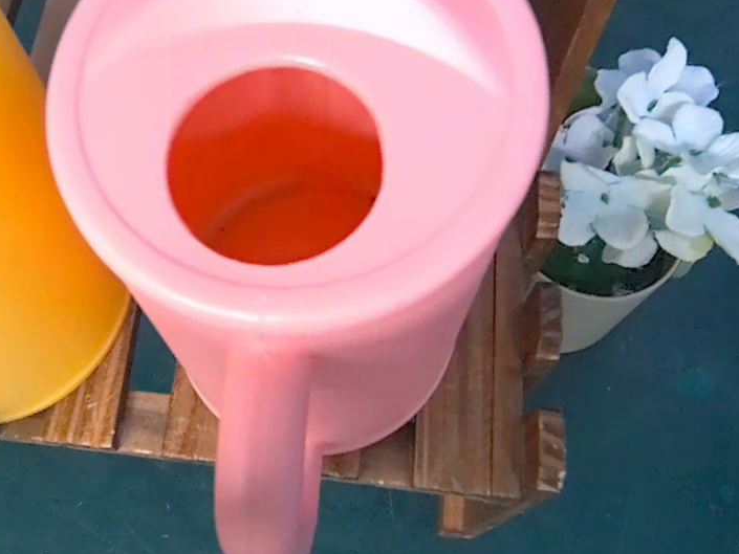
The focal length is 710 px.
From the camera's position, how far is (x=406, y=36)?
0.145 meters

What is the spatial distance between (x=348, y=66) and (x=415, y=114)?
1.7 cm

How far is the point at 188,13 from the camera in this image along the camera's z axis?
145mm

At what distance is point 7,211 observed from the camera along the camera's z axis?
15.4 centimetres

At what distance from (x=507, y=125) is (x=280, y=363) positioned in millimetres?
57

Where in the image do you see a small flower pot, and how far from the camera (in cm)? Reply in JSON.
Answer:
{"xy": [654, 164], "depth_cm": 29.3}

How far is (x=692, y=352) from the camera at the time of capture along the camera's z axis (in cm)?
41.1

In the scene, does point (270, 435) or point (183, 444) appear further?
point (183, 444)

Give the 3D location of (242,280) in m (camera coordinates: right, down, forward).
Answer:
(-0.023, 0.001, 0.121)

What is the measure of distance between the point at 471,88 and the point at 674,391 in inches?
12.26

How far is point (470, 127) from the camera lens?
135 mm

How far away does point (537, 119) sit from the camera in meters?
0.135

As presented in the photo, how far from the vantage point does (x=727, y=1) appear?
514 millimetres

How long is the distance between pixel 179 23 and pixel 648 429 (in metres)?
0.332

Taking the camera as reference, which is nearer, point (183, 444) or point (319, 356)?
point (319, 356)

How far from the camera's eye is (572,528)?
0.368m

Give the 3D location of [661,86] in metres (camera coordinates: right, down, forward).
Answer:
(0.110, -0.067, 0.298)
